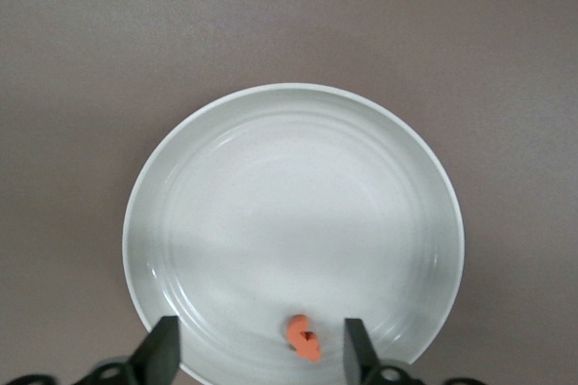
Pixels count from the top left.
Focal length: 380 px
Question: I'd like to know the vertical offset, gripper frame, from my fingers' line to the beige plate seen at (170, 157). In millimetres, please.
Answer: In the eye-in-hand camera, the up/down gap between the gripper's aim and the beige plate seen at (170, 157) is 76 millimetres up.

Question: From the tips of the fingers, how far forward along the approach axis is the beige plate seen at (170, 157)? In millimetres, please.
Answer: To be level with the beige plate seen at (170, 157), the gripper must still advance 62 millimetres.

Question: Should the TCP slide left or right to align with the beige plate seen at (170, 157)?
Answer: For alignment with the beige plate seen at (170, 157), the direction of travel is left.

